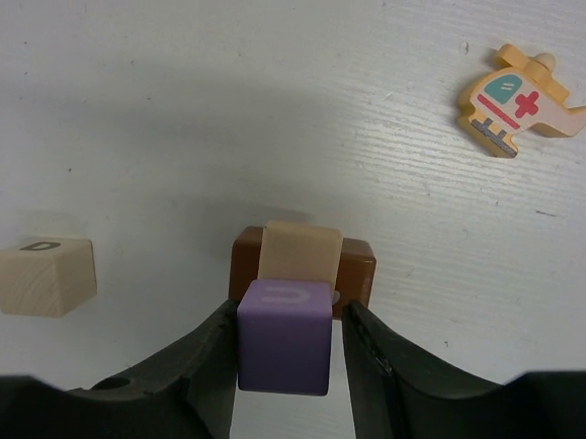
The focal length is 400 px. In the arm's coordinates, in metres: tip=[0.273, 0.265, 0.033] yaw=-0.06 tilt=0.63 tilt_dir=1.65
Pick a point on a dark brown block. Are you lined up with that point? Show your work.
Dark brown block: pixel (357, 262)
Spot straight below the gripper: (291, 307)
Offset right in the picture ≈ 0.025 m
Offset up in the picture ≈ 0.013 m
Picture right, in the arm's axes = (cos(yaw), sin(yaw)) = (cos(-0.06), sin(-0.06)) = (0.998, -0.060)
Picture up, in the arm's axes = (-sin(yaw), cos(yaw)) = (0.060, 0.998)
Move = offset right × picture right + offset up × picture up = 0.025 × (0.998, -0.060) + 0.013 × (0.060, 0.998) = (0.026, 0.011) m
Goal = tip + move = (0.273, 0.265) + (0.026, 0.011) = (0.299, 0.276) m
Length of the move = √(0.026² + 0.011²) = 0.028 m
Lined up (within 0.02 m)? 0.028 ≥ 0.02, so no
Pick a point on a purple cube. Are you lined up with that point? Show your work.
Purple cube: pixel (283, 314)
Spot straight below the gripper: (291, 307)
Offset right in the picture ≈ 0.001 m
Offset up in the picture ≈ 0.008 m
Picture right, in the arm's axes = (cos(yaw), sin(yaw)) = (cos(-0.06), sin(-0.06)) = (0.998, -0.060)
Picture up, in the arm's axes = (-sin(yaw), cos(yaw)) = (0.060, 0.998)
Move = offset right × picture right + offset up × picture up = 0.001 × (0.998, -0.060) + 0.008 × (0.060, 0.998) = (0.001, 0.008) m
Goal = tip + move = (0.273, 0.265) + (0.001, 0.008) = (0.274, 0.273) m
Length of the move = √(0.001² + 0.008²) = 0.008 m
Lined up (within 0.02 m)? 0.008 < 0.02, so yes
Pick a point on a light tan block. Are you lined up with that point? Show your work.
Light tan block: pixel (45, 275)
Spot straight below the gripper: (291, 307)
Offset right in the picture ≈ -0.110 m
Offset up in the picture ≈ 0.004 m
Picture right, in the arm's axes = (cos(yaw), sin(yaw)) = (cos(-0.06), sin(-0.06)) = (0.998, -0.060)
Picture up, in the arm's axes = (-sin(yaw), cos(yaw)) = (0.060, 0.998)
Move = offset right × picture right + offset up × picture up = -0.110 × (0.998, -0.060) + 0.004 × (0.060, 0.998) = (-0.110, 0.011) m
Goal = tip + move = (0.273, 0.265) + (-0.110, 0.011) = (0.163, 0.276) m
Length of the move = √((-0.110)² + 0.011²) = 0.111 m
Lined up (within 0.02 m)? 0.111 ≥ 0.02, so no
